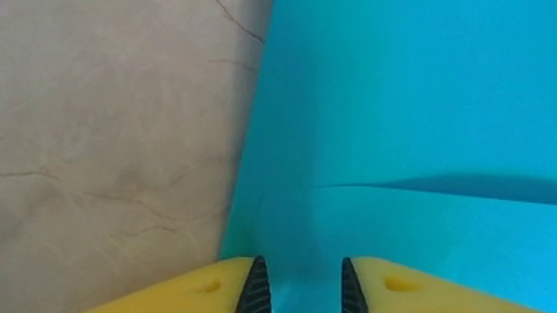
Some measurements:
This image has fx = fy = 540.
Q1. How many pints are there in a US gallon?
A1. 8 pints

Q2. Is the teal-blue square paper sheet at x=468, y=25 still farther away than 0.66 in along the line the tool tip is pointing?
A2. yep

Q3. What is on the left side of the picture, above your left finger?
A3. It is a beige, marble-patterned surface with thin brown veins.

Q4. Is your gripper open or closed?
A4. It is open, with a gap between the two fingertips.

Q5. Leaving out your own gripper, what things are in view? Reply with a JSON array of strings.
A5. ["teal-blue sheet", "beige marble-patterned surface"]

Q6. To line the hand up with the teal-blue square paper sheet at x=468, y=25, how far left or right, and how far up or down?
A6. right: 1.3 in and up: 1.5 in

